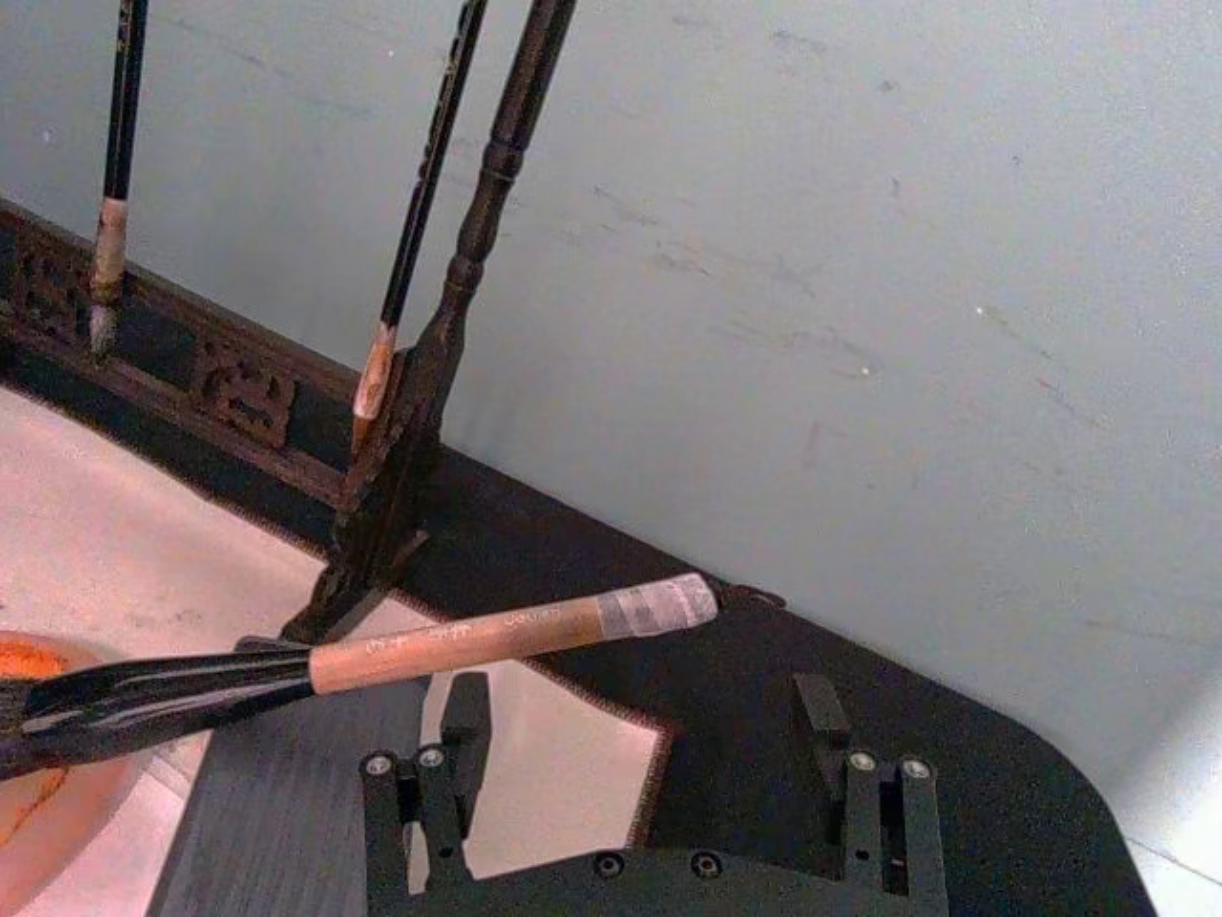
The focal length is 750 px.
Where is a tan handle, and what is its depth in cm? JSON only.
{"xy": [596, 621], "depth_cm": 16.6}
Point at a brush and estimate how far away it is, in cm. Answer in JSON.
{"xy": [107, 711], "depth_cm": 16.8}
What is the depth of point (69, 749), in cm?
16.8
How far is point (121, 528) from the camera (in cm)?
32.5
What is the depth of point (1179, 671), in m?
0.42
